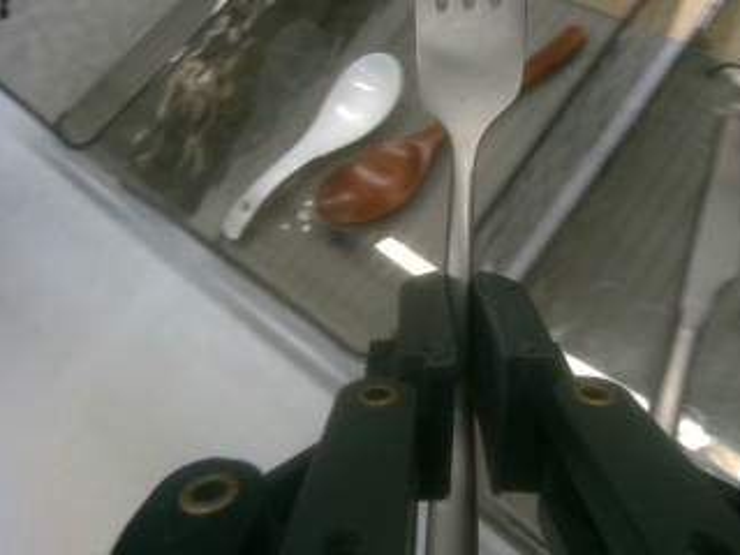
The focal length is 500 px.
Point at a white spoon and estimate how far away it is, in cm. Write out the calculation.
Pixel: (361, 100)
Edges: (224, 234), (396, 62)
Size in the image = √((396 − 224)² + (234 − 62)²) = 243 px
Real size ≈ 13.6 cm
Distance = focal length × real size / size in the image = 500 × 13.6 / 243 = 28.0 cm
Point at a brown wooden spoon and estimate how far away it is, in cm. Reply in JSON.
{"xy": [378, 179], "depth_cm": 26.0}
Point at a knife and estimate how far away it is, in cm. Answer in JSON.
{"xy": [718, 239], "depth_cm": 23.6}
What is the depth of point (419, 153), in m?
0.27
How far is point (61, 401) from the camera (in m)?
0.27
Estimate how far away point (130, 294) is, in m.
0.29
